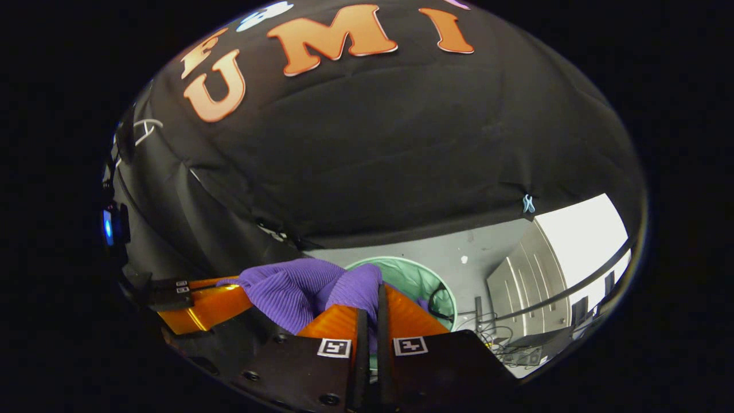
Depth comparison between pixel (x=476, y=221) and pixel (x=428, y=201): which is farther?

Probably pixel (x=476, y=221).

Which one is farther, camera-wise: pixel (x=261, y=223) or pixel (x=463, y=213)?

Pixel (x=463, y=213) is the farther one.

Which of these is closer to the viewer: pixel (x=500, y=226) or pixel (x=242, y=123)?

The nearer one is pixel (x=242, y=123).

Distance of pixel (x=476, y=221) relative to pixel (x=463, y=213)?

15.7 centimeters

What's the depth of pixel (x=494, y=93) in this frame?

Roughly 44.8 centimeters from the viewpoint.

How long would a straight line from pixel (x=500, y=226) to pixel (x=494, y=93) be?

104.0 centimeters

